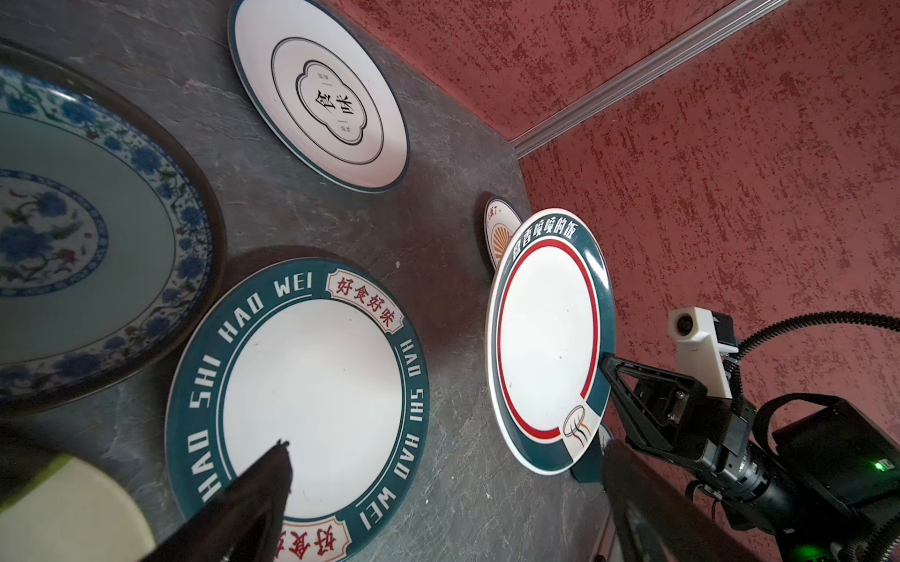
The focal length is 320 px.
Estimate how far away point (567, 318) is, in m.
0.271
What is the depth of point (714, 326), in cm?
30.5
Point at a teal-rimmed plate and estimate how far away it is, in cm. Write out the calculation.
Pixel: (301, 366)
Opposite edges: (184, 352), (419, 461)
Apparent span = sqrt((419 - 184)**2 + (461 - 352)**2) = 259 px
True span ~ 17.7 cm
Distance from the camera = focal length * true span / apparent span = 320 * 17.7 / 259 = 21.9 cm
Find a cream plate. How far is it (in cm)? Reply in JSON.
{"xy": [320, 92], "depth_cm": 29.6}
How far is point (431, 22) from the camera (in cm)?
43.5
